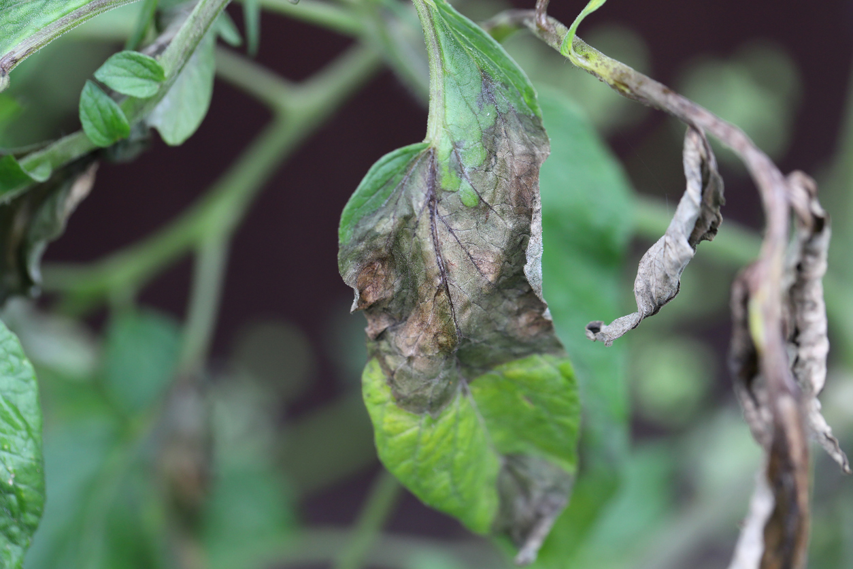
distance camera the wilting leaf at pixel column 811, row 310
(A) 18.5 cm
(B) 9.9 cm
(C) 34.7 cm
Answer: A
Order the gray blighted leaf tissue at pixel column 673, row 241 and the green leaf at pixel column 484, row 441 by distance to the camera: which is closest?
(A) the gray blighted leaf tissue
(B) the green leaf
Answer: A
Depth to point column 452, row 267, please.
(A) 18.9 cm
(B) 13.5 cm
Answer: A
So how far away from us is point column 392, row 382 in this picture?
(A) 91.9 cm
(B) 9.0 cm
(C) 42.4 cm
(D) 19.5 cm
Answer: D
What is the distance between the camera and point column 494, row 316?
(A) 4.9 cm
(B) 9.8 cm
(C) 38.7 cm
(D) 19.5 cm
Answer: D
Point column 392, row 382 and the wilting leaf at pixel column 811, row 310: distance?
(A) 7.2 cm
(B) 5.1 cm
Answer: A
